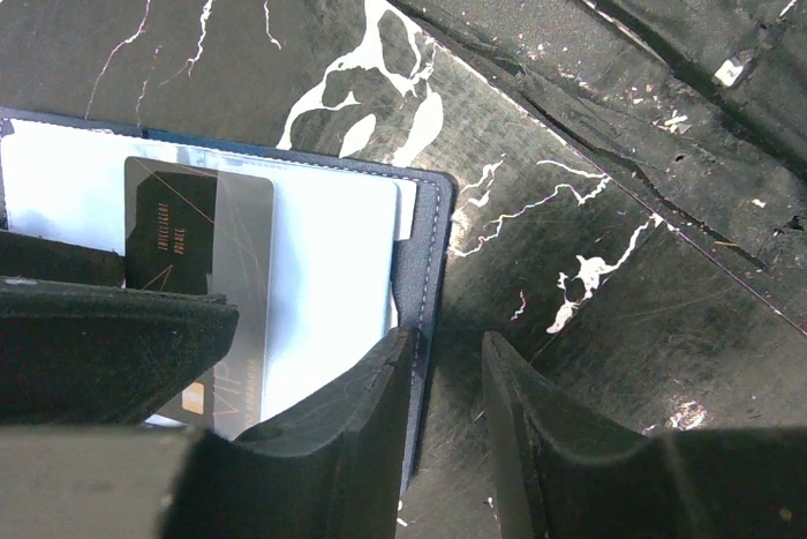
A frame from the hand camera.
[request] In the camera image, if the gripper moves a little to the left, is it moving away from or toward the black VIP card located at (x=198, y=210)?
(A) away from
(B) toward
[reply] B
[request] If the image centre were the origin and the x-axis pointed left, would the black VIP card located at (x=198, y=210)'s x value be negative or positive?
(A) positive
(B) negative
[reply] A
